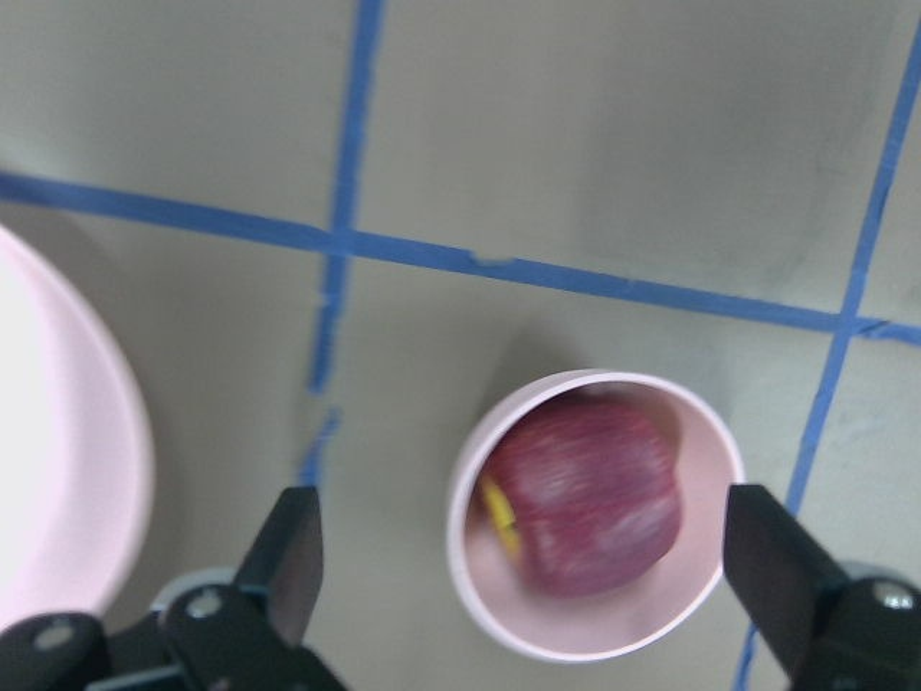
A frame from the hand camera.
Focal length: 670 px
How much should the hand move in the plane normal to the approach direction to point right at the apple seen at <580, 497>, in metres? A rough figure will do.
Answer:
Right 0.03 metres, down 0.03 metres
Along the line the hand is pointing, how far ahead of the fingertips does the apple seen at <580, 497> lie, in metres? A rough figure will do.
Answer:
About 0.08 metres
